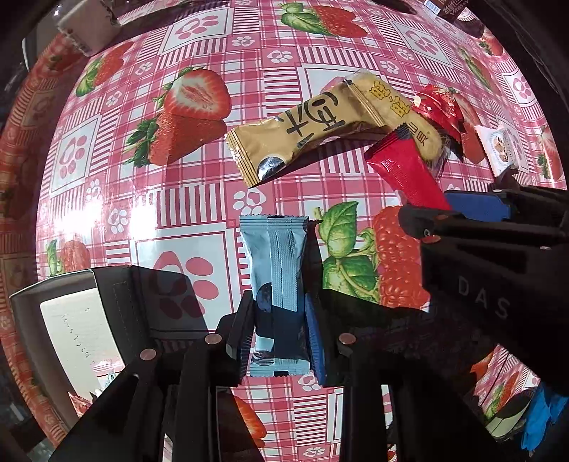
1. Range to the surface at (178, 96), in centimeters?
Its depth is about 12.5 cm.
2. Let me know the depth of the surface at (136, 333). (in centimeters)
I'd estimate 11.0 cm.
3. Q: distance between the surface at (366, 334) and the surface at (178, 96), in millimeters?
217 mm
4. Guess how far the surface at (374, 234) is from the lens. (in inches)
Somewhere near 5.1 in.
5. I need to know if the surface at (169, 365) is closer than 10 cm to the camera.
Yep
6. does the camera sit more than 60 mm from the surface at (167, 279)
Yep
